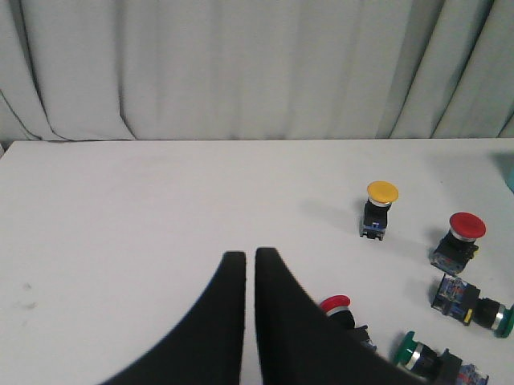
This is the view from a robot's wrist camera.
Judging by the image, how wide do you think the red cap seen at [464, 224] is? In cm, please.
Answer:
3.9 cm
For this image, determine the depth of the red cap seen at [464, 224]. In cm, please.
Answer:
45.5 cm
